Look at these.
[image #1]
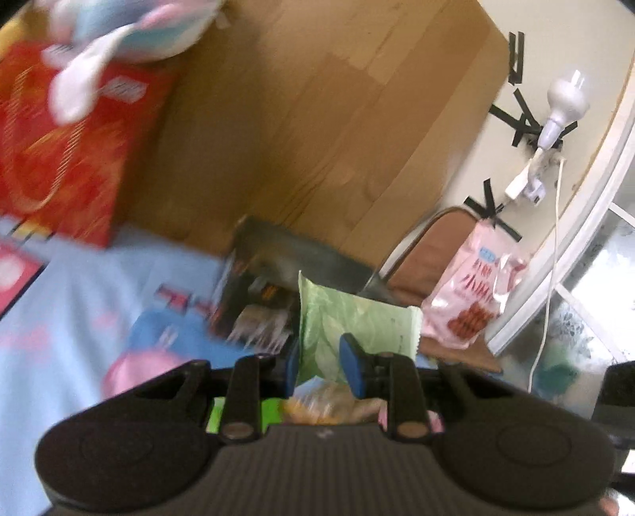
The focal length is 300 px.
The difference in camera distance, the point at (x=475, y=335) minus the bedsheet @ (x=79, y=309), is 0.335 metres.
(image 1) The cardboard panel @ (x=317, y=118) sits 0.329 metres from the camera.
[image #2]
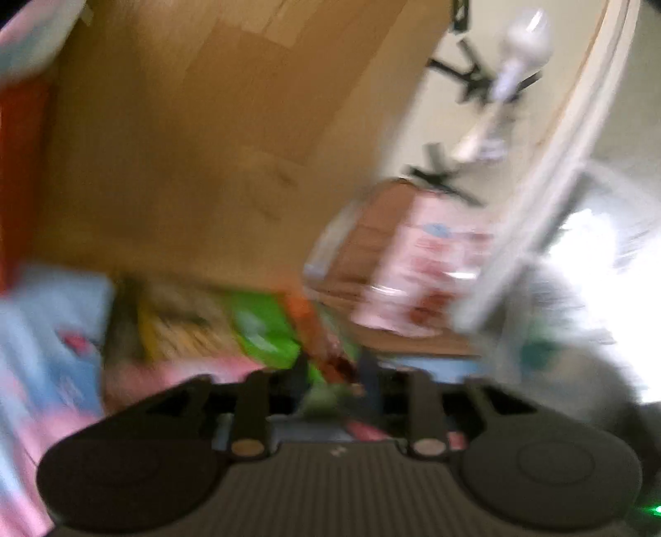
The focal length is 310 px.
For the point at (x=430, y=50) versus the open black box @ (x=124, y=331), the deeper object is the point at (x=430, y=50).
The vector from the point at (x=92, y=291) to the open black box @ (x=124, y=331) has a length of 0.134 metres.
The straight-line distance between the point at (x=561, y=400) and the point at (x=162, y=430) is 0.754 metres.
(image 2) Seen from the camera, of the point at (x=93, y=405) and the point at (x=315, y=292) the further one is the point at (x=315, y=292).
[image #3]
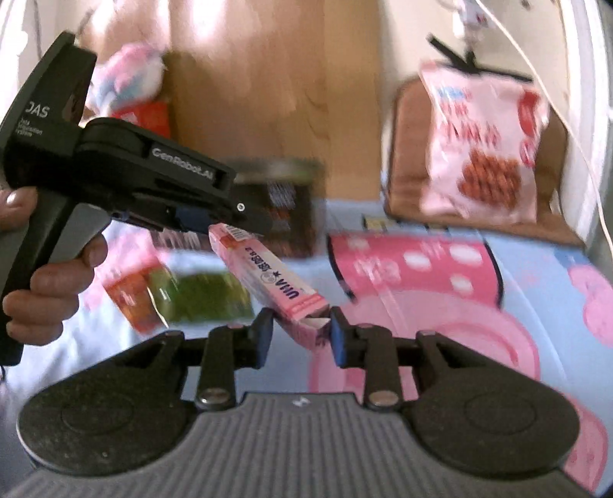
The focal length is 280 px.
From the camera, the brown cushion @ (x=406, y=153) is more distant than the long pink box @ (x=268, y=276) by 0.299 metres.
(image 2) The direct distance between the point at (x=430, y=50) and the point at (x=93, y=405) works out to 0.531 metres.
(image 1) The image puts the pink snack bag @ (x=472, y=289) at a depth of 0.449 metres.
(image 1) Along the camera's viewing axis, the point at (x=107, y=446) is 0.044 metres out.
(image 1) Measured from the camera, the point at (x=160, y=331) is 0.223 metres away.
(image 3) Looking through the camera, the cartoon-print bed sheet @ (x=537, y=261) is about 0.259 metres away.
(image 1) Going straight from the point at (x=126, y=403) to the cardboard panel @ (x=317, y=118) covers 0.353 metres.
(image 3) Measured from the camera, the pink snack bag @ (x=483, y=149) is 0.324 metres away.
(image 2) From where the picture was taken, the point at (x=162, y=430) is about 0.060 metres away.
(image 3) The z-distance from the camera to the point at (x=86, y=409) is 0.041 metres.
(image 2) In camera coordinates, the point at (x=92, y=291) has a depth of 0.250 metres.
